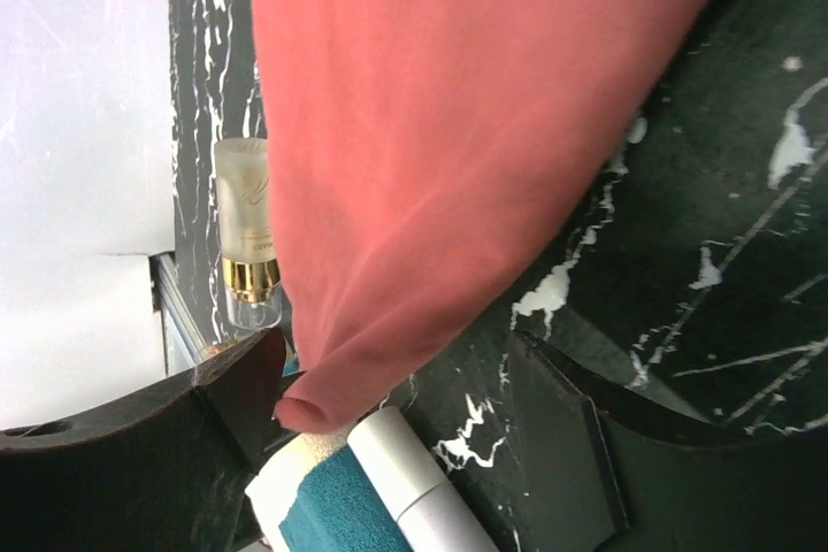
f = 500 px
> Panning which way, left or right, would be a mistake if you want the perfume bottle at (250,263) centred in the shot?
A) left B) right
B)
> If the perfume bottle at (250,263) were knocked straight sideways toward the farther of the photo's left and right edges, which edge would it head for, left or right?
A) right B) left
A)
